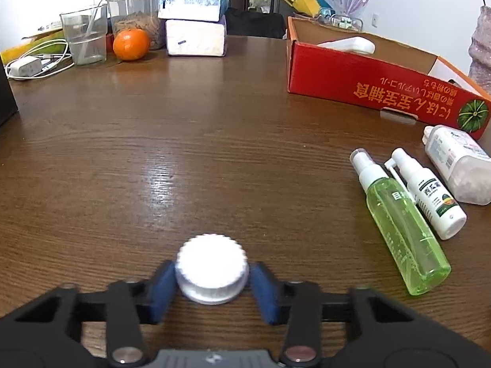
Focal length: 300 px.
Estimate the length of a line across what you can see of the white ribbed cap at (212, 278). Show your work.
True span: about 3.8 cm
Edges: (212, 234), (212, 304)
Span in the image = 304 - 234 = 70 px
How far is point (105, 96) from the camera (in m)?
0.351
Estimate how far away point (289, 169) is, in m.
0.244
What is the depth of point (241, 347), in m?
0.138
